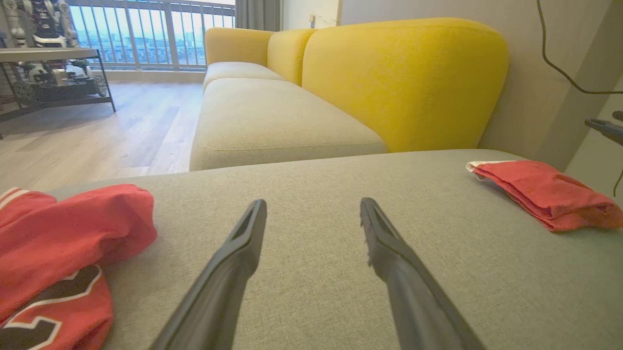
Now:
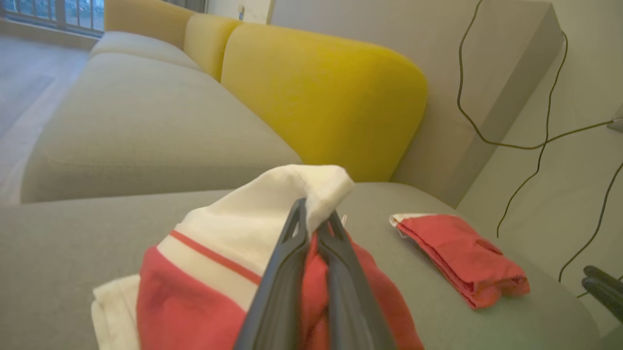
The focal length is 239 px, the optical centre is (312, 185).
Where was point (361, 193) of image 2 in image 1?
[439, 154]
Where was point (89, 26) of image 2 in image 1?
[195, 63]
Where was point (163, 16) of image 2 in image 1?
[248, 41]
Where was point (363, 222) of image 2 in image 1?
[440, 172]
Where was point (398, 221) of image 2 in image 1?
[475, 166]
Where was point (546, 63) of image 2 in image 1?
out of view
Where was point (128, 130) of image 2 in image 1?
[250, 126]
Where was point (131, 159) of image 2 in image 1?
[255, 144]
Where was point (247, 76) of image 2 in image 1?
[325, 76]
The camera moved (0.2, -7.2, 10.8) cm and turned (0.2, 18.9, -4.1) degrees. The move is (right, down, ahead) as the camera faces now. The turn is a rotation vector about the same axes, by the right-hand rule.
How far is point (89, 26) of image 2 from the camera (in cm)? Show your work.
In image 1: (195, 63)
Lens distortion: too large to triangulate
Depth ~ 258.1 cm
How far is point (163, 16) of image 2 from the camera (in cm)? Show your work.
In image 1: (248, 41)
Lens distortion: too large to triangulate
Depth ~ 205.5 cm
